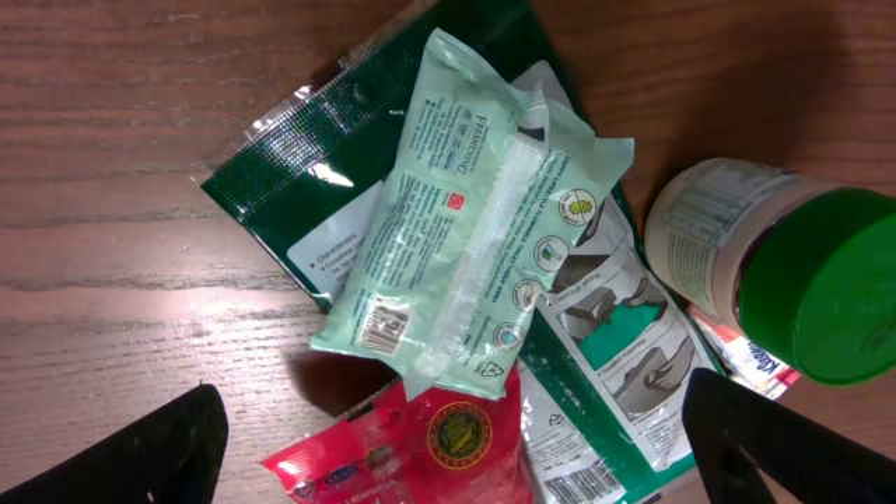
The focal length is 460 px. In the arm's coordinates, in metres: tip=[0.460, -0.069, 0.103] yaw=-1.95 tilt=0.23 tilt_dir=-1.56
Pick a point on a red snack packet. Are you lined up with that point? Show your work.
Red snack packet: at (424, 450)
Going straight down, the gripper lands at: (399, 277)
Error right in the picture ~ 0.009 m
Error up in the picture ~ -0.084 m
Picture right, in the arm's axes = (cos(yaw), sin(yaw)) = (cos(-1.95), sin(-1.95)) = (-0.370, -0.929)
Picture up, in the arm's axes = (-sin(yaw), cos(yaw)) = (0.929, -0.370)
Move = error right * picture right + error up * picture up = 0.009 * (-0.370, -0.929) + (-0.084) * (0.929, -0.370) = (-0.081, 0.023) m
New position = tip + move = (0.460, -0.069) + (-0.081, 0.023) = (0.379, -0.046) m
Length of the move = sqrt((-0.081)**2 + 0.023**2) = 0.084 m
Lined up (within 0.02 m)? 0.084 >= 0.02, so no
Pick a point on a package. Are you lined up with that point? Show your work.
Package: at (760, 371)
Going straight down, the gripper lands at: (399, 277)
Error right in the picture ~ 0.192 m
Error up in the picture ~ -0.077 m
Picture right, in the arm's axes = (cos(yaw), sin(yaw)) = (cos(-1.95), sin(-1.95)) = (-0.370, -0.929)
Picture up, in the arm's axes = (-sin(yaw), cos(yaw)) = (0.929, -0.370)
Move = error right * picture right + error up * picture up = 0.192 * (-0.370, -0.929) + (-0.077) * (0.929, -0.370) = (-0.143, -0.150) m
New position = tip + move = (0.460, -0.069) + (-0.143, -0.150) = (0.317, -0.219) m
Length of the move = sqrt((-0.143)**2 + (-0.150)**2) = 0.207 m
Lined up (within 0.02 m)? 0.207 >= 0.02, so no
